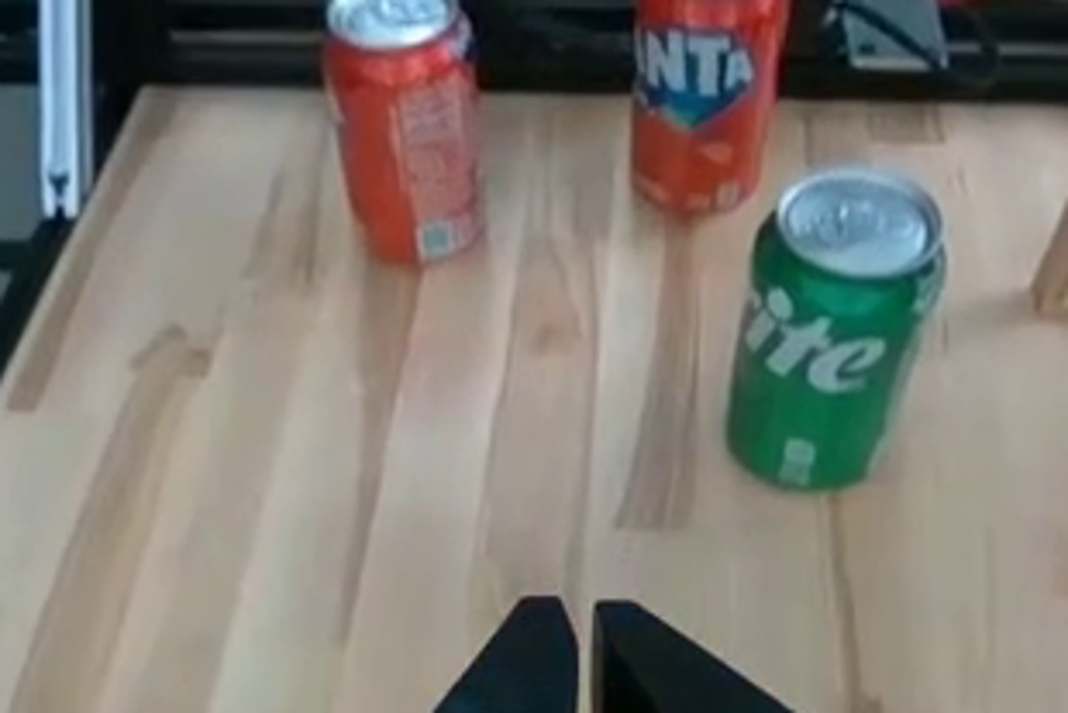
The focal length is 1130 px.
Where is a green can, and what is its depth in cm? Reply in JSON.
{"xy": [852, 239], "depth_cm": 36.7}
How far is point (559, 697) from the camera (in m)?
0.082
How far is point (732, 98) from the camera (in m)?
0.493
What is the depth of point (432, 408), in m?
0.493
